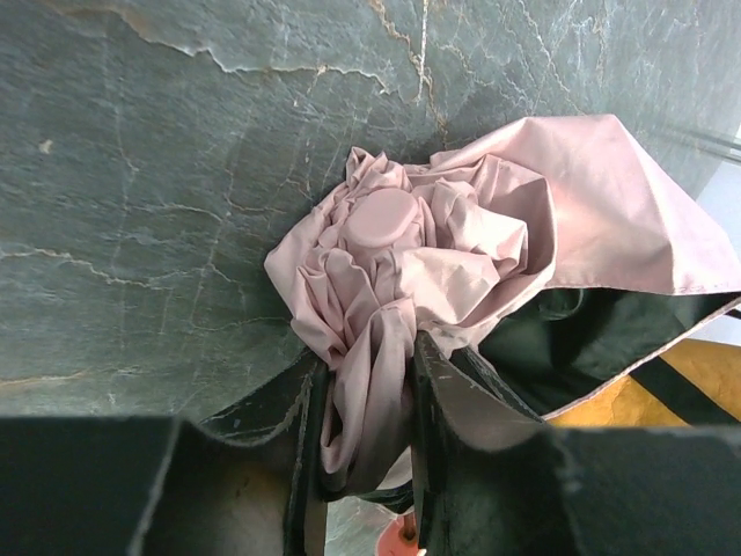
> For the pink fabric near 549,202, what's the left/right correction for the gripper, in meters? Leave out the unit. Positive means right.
0.053
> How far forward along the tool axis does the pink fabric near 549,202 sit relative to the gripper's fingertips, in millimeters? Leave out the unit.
22
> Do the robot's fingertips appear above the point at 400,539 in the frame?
yes
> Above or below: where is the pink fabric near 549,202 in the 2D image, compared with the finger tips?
above
